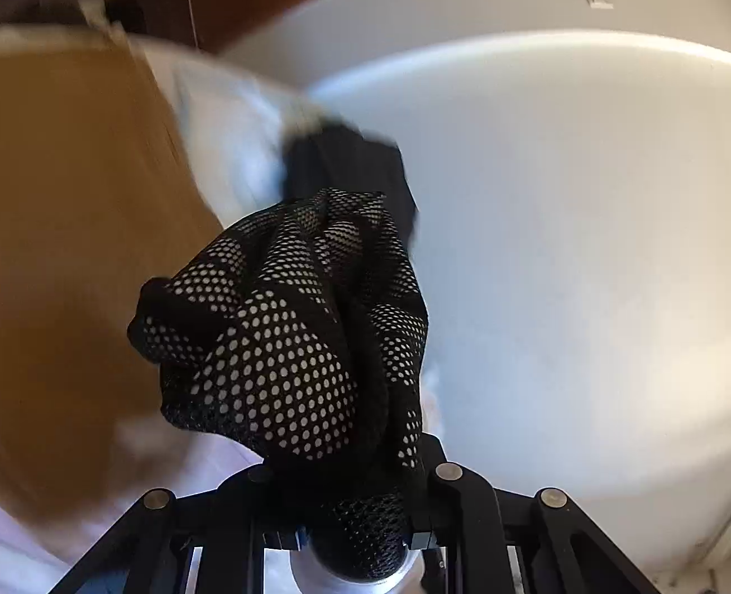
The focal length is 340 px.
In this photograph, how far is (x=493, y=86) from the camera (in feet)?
2.330

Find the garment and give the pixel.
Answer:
(353, 170)

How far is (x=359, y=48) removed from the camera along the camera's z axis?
747 mm

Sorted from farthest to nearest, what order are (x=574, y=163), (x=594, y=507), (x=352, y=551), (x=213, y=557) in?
(x=594, y=507)
(x=574, y=163)
(x=352, y=551)
(x=213, y=557)

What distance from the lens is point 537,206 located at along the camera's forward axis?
781 millimetres

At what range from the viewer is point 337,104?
84.6cm

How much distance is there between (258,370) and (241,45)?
1.184 m

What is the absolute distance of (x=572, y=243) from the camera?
0.778 m

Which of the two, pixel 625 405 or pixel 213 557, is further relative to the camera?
pixel 625 405

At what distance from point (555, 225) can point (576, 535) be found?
35.02 inches

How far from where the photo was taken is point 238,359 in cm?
6.1

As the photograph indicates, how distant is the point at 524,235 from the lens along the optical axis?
816 mm

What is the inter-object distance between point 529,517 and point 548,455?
1.193 metres

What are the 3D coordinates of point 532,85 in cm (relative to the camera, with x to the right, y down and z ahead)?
(42.5, -54.4, 67.4)

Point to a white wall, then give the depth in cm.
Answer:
(610, 271), 75.8 cm

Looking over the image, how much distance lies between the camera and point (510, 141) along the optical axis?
0.749 metres

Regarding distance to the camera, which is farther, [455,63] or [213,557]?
[455,63]

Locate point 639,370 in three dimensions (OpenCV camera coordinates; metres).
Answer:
(0.856, 0.210, 0.795)

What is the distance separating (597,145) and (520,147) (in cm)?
21.7
